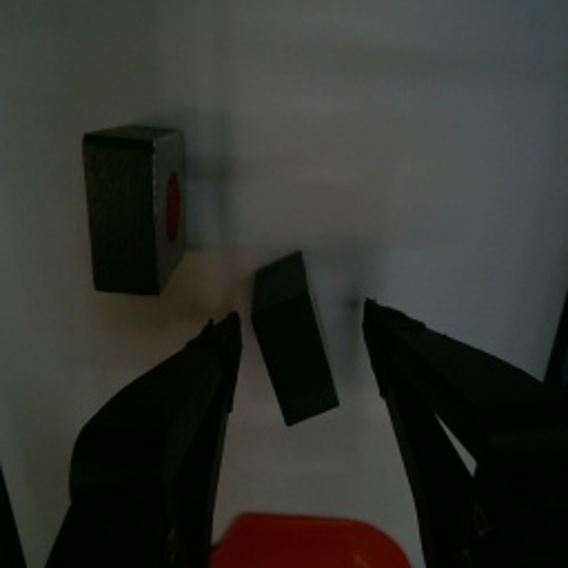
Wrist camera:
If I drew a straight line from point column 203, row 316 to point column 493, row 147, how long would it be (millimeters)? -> 134 mm.
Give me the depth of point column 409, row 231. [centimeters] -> 15.0 cm.
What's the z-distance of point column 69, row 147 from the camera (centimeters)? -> 13.6 cm.
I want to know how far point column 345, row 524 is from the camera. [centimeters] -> 18.8 cm.
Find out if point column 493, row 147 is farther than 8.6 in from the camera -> No.
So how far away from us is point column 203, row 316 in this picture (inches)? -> 6.1 in.
